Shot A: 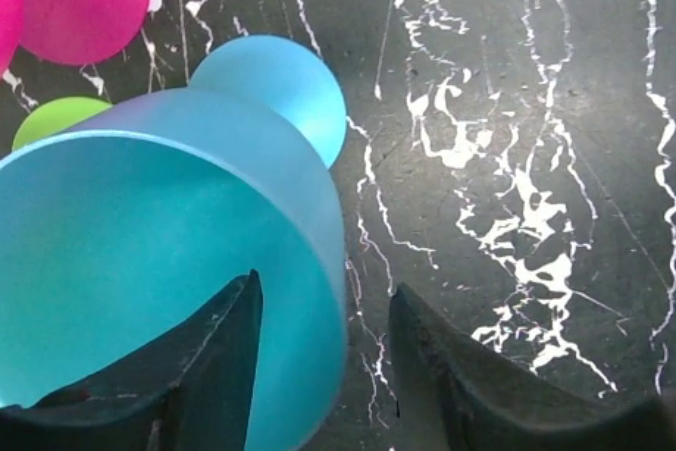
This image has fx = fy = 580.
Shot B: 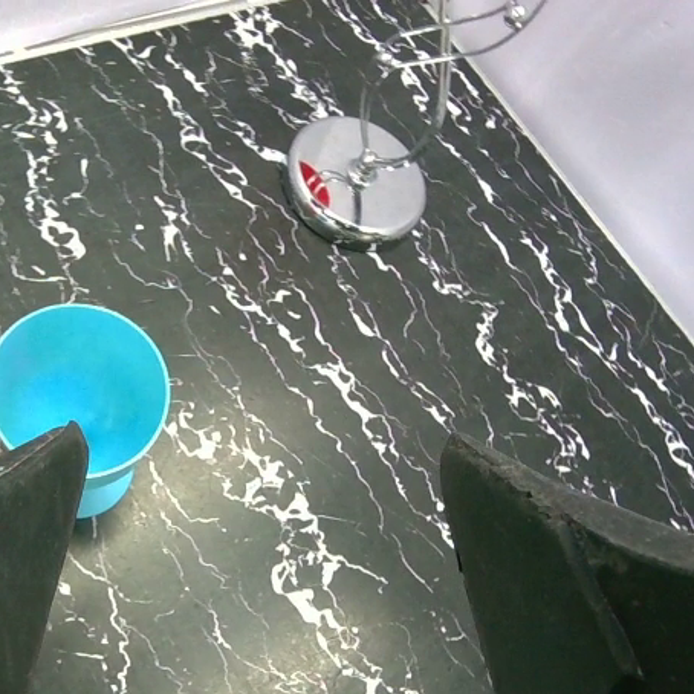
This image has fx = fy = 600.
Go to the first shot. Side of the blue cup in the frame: left.
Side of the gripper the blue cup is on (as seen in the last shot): left
